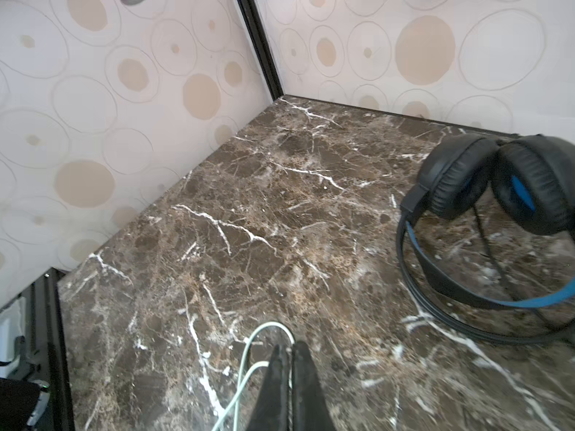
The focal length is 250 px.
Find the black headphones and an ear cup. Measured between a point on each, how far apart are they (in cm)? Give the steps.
Black headphones: pixel (538, 171), depth ≈ 24.0 cm
Ear cup: pixel (528, 192), depth ≈ 24.9 cm
Gap in the image plane ≈ 1.8 cm
Depth gap = 24.9 - 24.0 = 0.9 cm
Total distance = √(gap in the image plane² + depth gap²) = √(1.8² + 0.9²) = 2.0 cm
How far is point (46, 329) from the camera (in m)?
0.45
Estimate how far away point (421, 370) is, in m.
0.25
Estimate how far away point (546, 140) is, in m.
0.25
